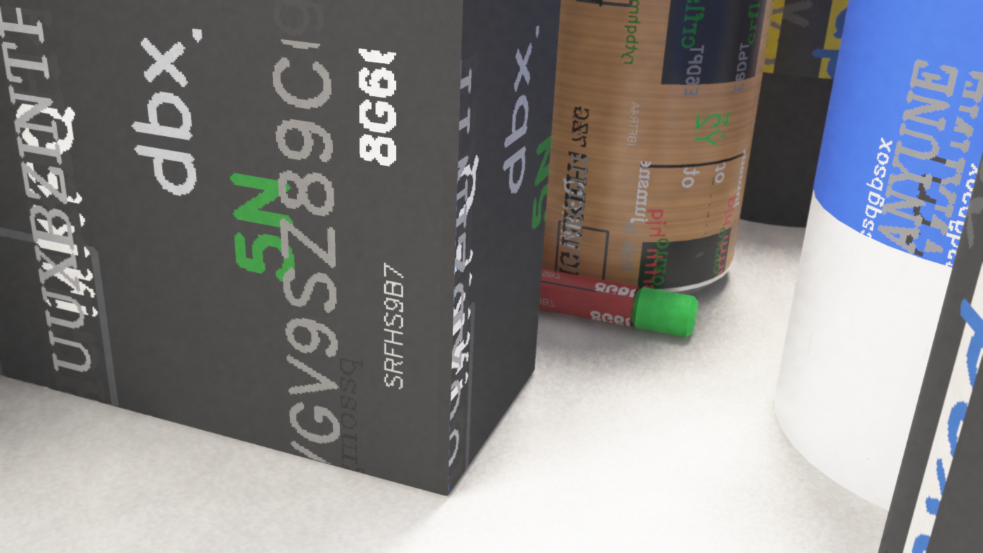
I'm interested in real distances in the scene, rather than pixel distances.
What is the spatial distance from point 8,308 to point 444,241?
0.273 ft

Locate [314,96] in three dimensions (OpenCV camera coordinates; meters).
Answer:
(-0.023, -0.023, 0.124)

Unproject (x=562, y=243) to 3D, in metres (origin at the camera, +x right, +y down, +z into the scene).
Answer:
(0.015, -0.007, 0.203)

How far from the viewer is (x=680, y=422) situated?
0.164 m

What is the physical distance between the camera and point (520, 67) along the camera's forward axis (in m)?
0.137

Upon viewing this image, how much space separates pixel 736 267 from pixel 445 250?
12.1cm

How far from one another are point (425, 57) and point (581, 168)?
82 mm

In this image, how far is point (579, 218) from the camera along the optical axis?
0.198 metres

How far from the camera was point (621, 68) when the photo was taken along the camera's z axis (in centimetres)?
18.4

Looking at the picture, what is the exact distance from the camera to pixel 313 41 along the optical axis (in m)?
0.121

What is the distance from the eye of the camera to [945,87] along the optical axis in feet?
0.402

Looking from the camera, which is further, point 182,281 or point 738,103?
point 738,103

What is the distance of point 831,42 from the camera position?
23.5 centimetres

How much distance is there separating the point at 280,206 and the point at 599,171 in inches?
3.15

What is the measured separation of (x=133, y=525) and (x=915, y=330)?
0.370 feet

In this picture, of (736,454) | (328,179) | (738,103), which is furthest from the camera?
(738,103)

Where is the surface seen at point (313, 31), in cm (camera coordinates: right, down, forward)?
(-2.3, -3.1, 12.1)

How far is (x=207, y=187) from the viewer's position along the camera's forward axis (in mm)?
136

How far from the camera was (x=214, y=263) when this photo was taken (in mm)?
141

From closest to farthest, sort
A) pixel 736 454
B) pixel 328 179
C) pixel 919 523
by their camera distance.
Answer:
pixel 919 523
pixel 328 179
pixel 736 454

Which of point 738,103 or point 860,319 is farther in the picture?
point 738,103
